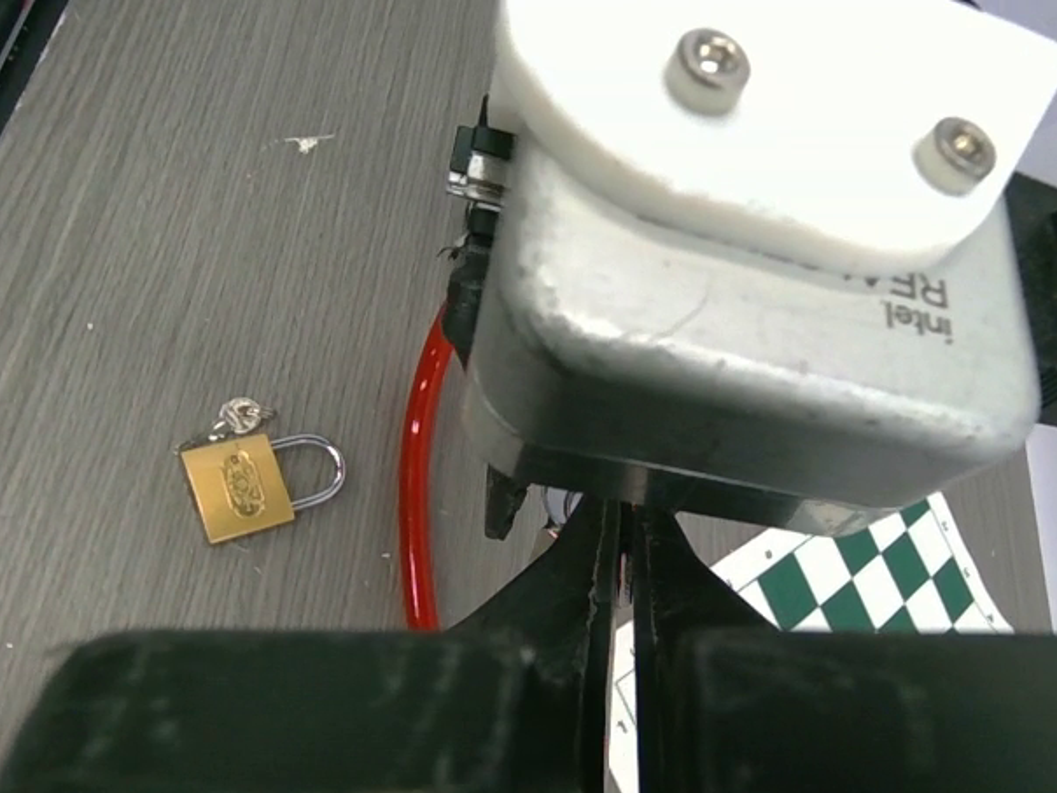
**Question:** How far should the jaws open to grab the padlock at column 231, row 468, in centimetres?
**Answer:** 3.7 centimetres

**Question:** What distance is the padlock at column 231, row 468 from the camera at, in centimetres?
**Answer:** 28.6 centimetres

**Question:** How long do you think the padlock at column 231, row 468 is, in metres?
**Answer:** 0.058 metres

